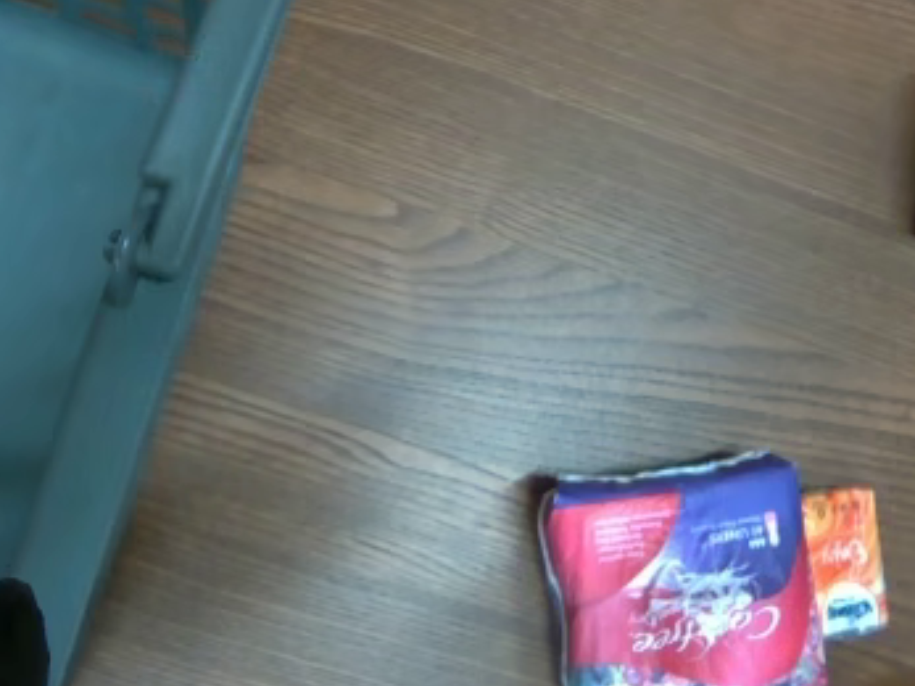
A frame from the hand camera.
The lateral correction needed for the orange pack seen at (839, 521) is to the right.
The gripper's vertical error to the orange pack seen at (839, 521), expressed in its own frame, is 22.2 cm down.
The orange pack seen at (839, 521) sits 45.7 cm from the camera.
